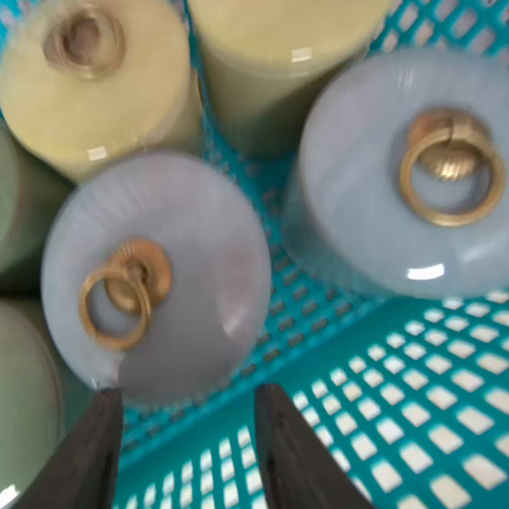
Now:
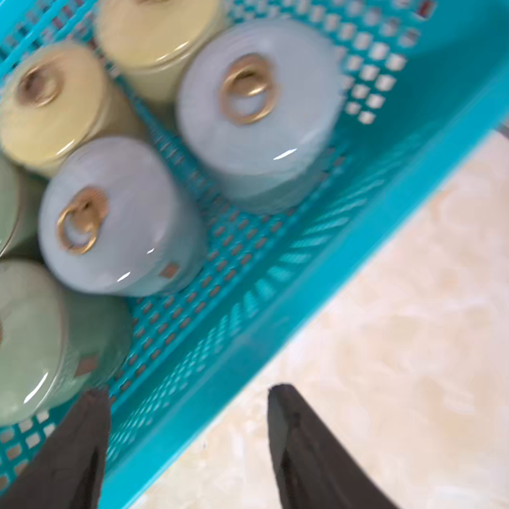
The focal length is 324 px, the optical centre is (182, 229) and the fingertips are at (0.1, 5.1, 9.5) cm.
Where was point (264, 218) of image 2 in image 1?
[329, 294]
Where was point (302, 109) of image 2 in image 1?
out of view
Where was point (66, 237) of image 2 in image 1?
[92, 312]
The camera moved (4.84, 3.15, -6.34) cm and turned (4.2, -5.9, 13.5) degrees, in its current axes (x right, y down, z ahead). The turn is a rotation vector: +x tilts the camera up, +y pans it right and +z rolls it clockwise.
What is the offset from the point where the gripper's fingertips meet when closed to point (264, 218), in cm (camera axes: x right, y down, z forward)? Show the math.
Match in image 1: (329, 294)
Lens distortion: small
Corrected for the turn = (329, 294) rotated by (-4.2, 5.9, -13.5) degrees = (389, 280)
Parallax in x = 389 − 264 = 125 px
Pixels from centre = 389 − 182 = 207 px
Depth = (focal length × move right − pixels from centre × move ahead) ÷ parallax = (324 × 4.84 − 207 × (-6.34)) ÷ 125 = (1568.16 − (-1312.38)) ÷ 125 = 2880.54 ÷ 125 = 23.0 cm
Right of the camera = (x − centre x) × depth ÷ focal length = (264 − 182) × 23.0 ÷ 324 = 5.8 cm
Down from the camera = (y − centre y) × depth ÷ focal length = (218 − 229) × 23.0 ÷ 324 = -0.8 cm
From the fingertips = (right, down, depth) − fingertips = (5.8, -0.8, 23.0) − (0.1, 5.1, 9.5) = (5.7, -5.9, 13.5) cm
Between the fingers? no
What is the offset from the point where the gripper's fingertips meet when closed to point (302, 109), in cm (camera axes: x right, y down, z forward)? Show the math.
Match in image 1: out of view, so can't triangulate
Estimated depth ≈ 14.5 cm
Right of the camera ≈ 5.4 cm
Down from the camera ≈ -5.0 cm
From the fingertips = (right, down, depth) − fingertips = (5.4, -5.0, 14.5) − (0.1, 5.1, 9.5) = (5.3, -10.1, 5.0) cm
Between the fingers? no
